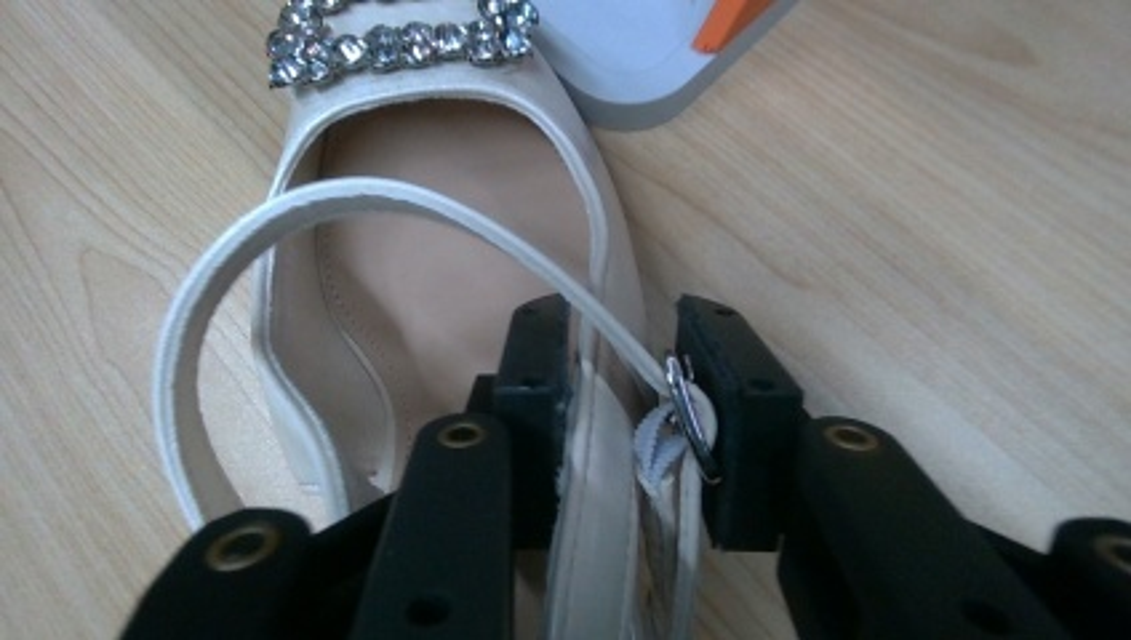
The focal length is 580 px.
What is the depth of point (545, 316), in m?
0.096
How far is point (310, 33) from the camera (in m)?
0.111
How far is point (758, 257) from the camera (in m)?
0.151
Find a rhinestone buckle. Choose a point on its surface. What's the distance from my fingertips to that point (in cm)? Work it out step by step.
Where the fingertips would meet: pixel (610, 353), depth ≈ 11.2 cm
Rhinestone buckle: pixel (313, 54), depth ≈ 10.5 cm
Ahead = object depth - fingertip depth = 10.5 - 11.2 = -0.7 cm
Right of the fingertips ≈ -5.5 cm
Down from the fingertips ≈ -5.5 cm
Total distance = √(ahead² + right² + down²) = √((-0.7)² + (-5.5)² + (-5.5)²) = 7.8 cm
